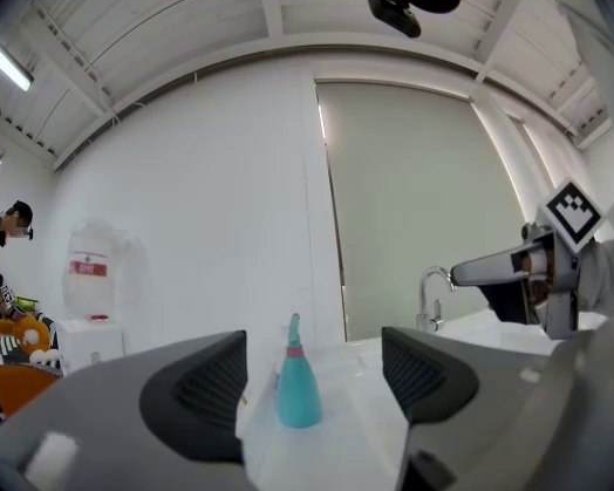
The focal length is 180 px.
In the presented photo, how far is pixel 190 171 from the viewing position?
2.464 ft

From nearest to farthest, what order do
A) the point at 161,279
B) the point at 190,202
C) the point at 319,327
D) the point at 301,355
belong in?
the point at 301,355
the point at 319,327
the point at 161,279
the point at 190,202

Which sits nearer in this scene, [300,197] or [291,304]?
[291,304]

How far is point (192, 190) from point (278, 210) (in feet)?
1.443

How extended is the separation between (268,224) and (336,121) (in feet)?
2.756

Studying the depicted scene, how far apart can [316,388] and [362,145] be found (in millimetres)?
1095

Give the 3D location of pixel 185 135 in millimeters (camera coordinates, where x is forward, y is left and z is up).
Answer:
(833, 722, 652)

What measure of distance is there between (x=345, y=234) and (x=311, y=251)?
242 millimetres

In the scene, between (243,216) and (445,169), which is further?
(445,169)

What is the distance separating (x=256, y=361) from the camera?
1.728ft

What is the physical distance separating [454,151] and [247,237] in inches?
53.94

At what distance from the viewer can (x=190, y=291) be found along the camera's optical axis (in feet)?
1.981

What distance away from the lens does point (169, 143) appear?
0.833 metres

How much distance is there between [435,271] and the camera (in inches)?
17.75

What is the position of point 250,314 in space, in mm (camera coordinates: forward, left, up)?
(570, 196, -238)

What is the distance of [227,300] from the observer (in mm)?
587

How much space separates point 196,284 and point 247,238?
27.1 centimetres

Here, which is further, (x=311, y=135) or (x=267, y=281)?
(x=311, y=135)

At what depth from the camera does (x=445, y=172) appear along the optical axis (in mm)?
850

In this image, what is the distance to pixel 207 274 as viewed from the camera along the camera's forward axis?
0.615 m

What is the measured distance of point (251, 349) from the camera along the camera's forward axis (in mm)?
539

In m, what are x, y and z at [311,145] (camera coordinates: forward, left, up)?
(0.729, -0.016, 0.447)

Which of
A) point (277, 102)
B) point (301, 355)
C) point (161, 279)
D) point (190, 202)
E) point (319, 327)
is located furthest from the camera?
point (277, 102)
